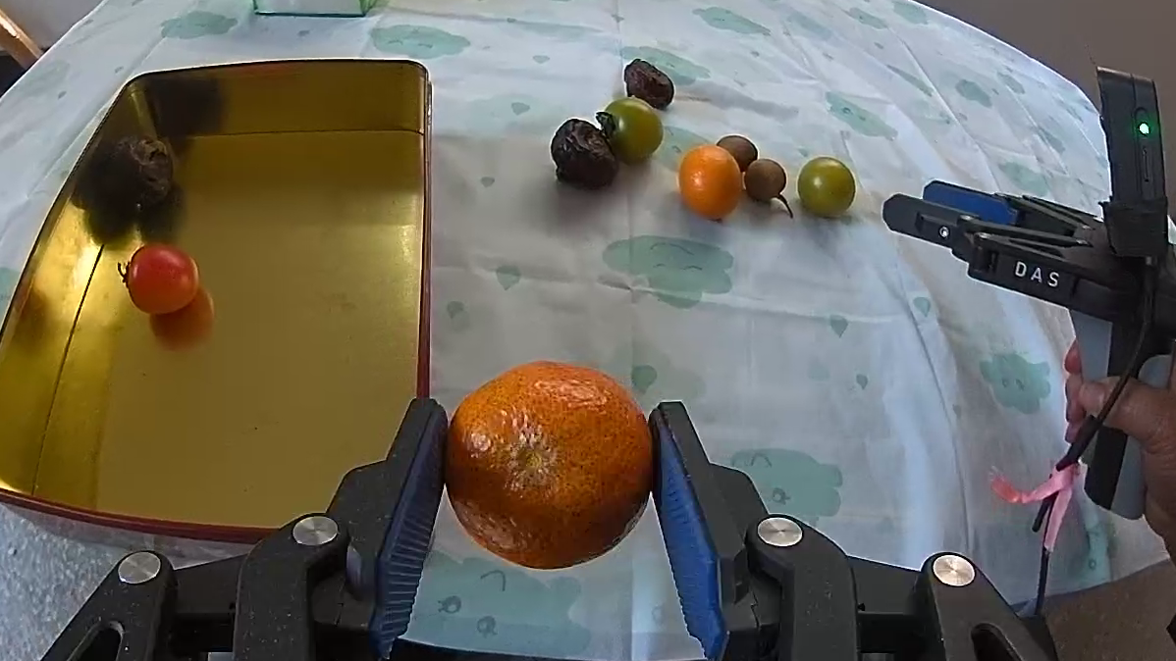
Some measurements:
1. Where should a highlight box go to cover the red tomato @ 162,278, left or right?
Left
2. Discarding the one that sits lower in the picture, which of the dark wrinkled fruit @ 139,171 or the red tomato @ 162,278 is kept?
The dark wrinkled fruit
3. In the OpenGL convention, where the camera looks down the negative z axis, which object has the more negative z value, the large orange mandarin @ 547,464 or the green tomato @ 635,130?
The green tomato
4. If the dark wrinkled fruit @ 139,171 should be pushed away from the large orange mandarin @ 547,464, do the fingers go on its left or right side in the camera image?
Right
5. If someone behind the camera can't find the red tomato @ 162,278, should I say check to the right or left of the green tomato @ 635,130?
Left
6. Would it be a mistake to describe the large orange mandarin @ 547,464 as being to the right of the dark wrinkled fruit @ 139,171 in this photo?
No
